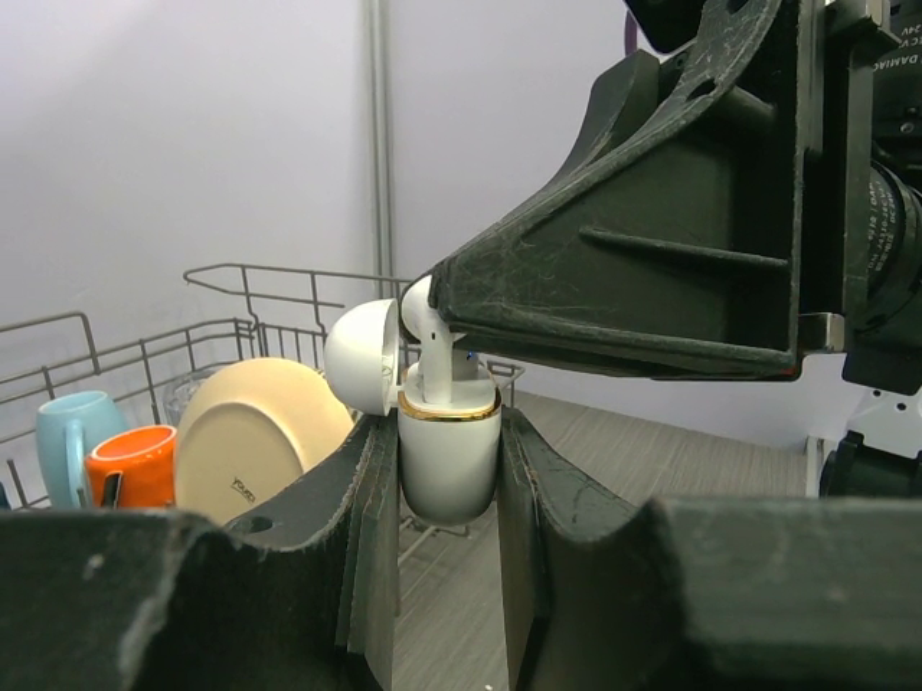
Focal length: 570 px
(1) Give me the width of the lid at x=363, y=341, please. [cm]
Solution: 1.6 cm
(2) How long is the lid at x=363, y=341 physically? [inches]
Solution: 0.9 in
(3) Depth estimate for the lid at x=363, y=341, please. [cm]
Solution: 11.8 cm
